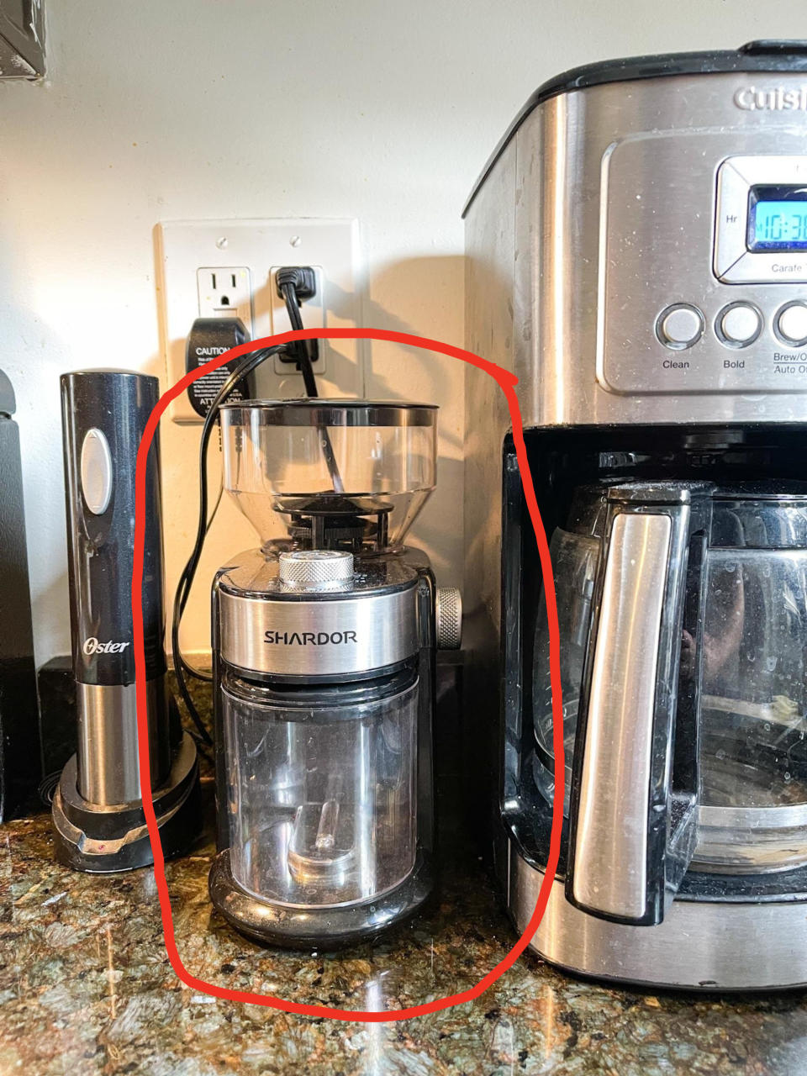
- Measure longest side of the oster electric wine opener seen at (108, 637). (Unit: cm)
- 24.6 cm
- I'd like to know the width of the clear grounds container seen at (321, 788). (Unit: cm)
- 8.7 cm
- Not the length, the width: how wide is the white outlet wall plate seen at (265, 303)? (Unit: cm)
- 12.5 cm
